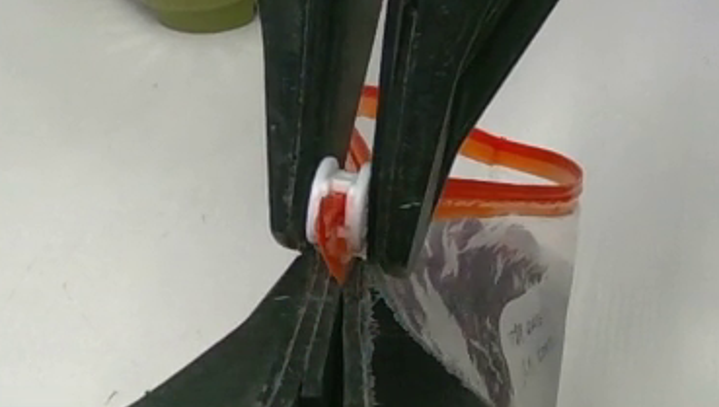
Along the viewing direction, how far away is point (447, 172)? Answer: Around 5.9 in.
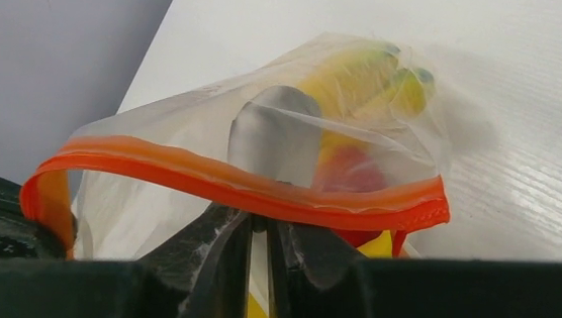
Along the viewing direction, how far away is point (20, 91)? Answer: Around 21.0 in.
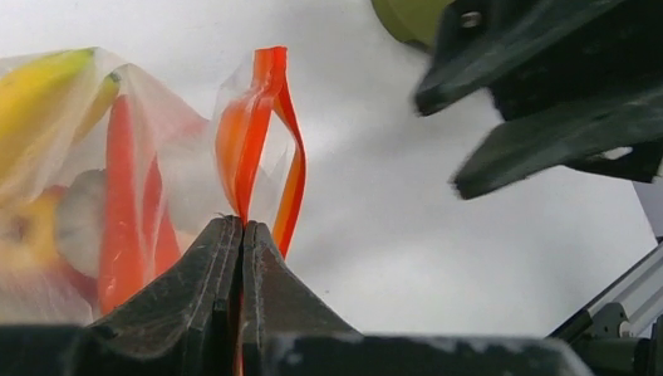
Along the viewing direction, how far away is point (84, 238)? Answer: Around 12.4 in.
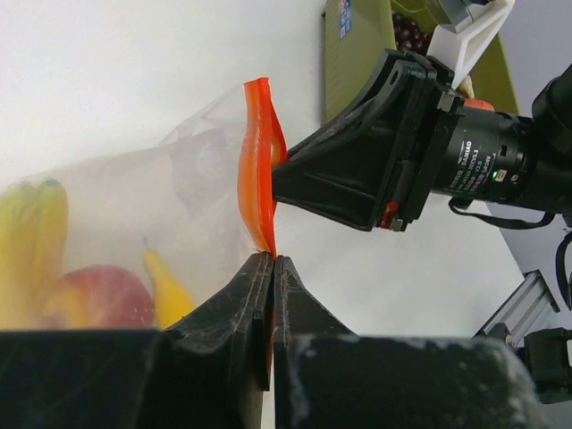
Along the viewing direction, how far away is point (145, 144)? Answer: Around 16.6 in.
